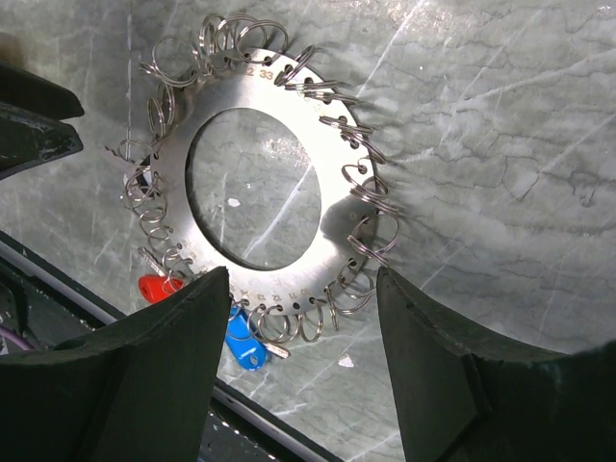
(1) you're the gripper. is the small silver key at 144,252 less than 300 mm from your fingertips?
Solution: yes
